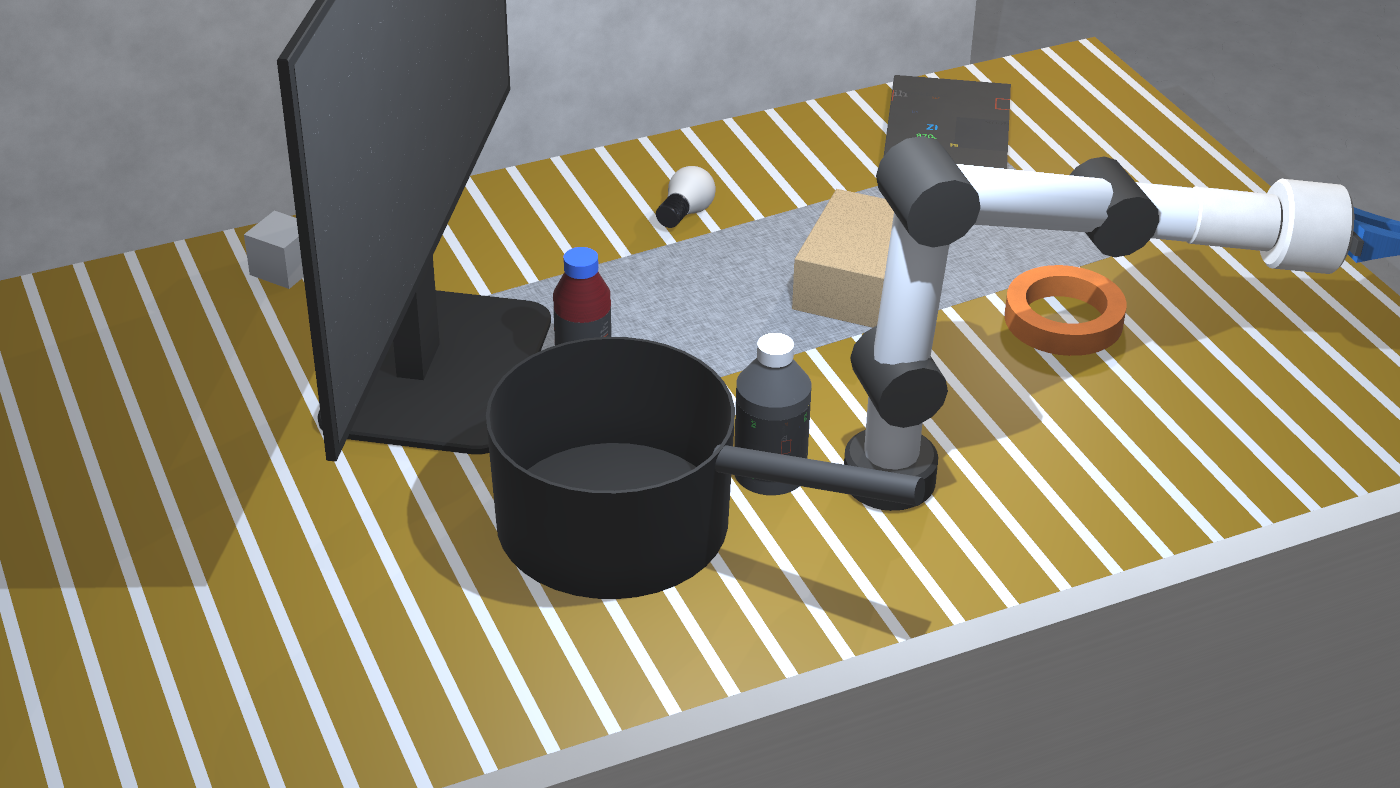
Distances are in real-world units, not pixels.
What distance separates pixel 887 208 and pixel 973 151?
0.687 feet

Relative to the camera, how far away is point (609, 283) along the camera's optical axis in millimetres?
2078

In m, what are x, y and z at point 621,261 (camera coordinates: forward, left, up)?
(2.107, 0.076, 0.129)

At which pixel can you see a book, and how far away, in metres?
[952,117], 2.298 metres

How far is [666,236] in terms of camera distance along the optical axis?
7.029ft

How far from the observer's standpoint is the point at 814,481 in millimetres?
1669

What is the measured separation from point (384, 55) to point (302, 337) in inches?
16.34

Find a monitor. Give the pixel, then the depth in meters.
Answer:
(386, 211), 1.724 meters

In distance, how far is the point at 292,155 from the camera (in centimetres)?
149.7

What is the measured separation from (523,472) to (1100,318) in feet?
2.011

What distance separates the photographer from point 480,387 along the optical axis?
76.15 inches

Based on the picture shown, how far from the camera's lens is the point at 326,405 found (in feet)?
5.360

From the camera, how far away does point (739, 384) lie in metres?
1.799

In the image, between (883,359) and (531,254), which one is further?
(531,254)

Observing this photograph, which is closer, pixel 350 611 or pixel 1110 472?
pixel 350 611

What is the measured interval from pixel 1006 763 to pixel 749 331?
850mm

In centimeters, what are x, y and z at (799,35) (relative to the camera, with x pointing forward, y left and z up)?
(264.2, -12.1, 43.6)

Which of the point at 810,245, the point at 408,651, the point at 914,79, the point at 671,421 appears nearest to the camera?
the point at 408,651

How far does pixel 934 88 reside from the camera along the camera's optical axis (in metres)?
2.345
